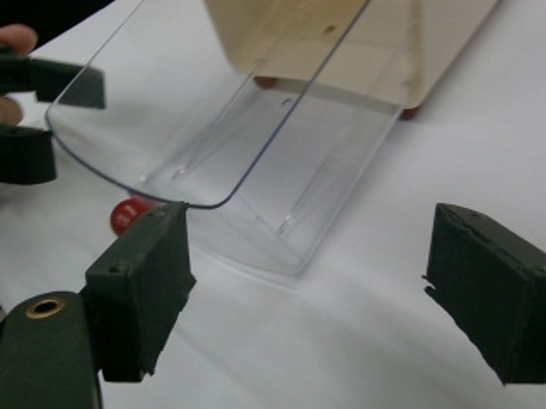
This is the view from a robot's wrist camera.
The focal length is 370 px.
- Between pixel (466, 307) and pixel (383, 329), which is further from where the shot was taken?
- Pixel (383, 329)
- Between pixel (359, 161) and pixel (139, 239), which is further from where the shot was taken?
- Pixel (359, 161)
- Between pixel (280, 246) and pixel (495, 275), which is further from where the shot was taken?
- Pixel (280, 246)
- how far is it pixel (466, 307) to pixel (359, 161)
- 10.3 cm
